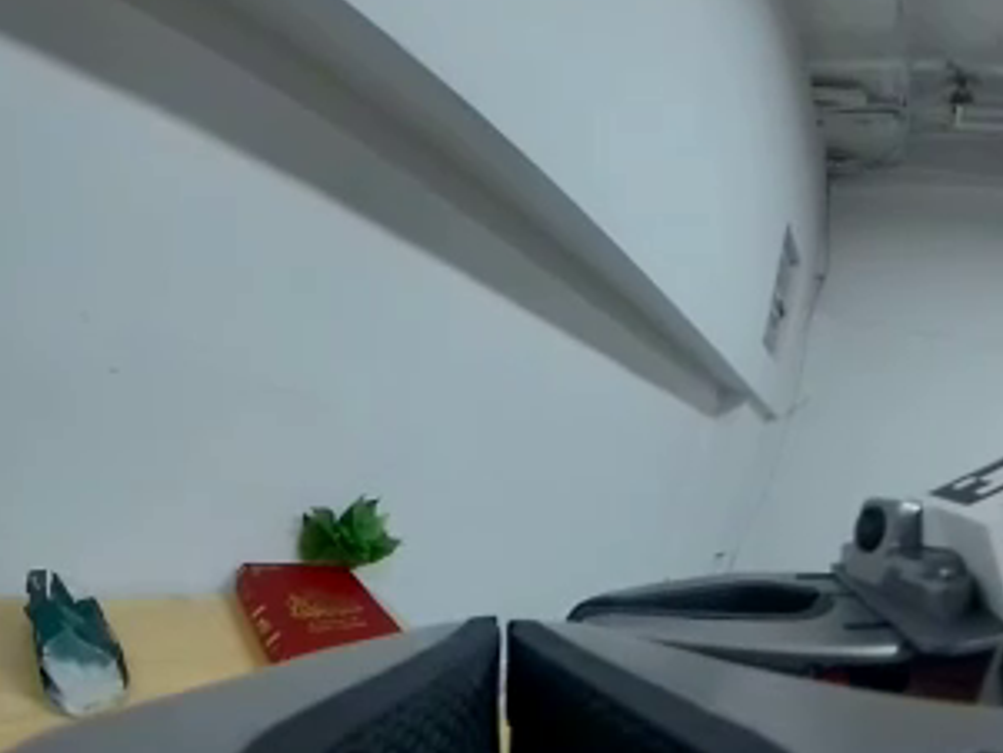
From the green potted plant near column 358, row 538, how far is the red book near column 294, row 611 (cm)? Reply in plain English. Straight-line distance, the green potted plant near column 358, row 538 to the red book near column 294, row 611: 18.9 cm.
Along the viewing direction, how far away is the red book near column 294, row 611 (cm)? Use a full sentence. The picture puts the red book near column 294, row 611 at a depth of 60.3 cm.
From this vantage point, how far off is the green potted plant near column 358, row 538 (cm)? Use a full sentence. The z-distance from the camera to the green potted plant near column 358, row 538 is 78.2 cm.
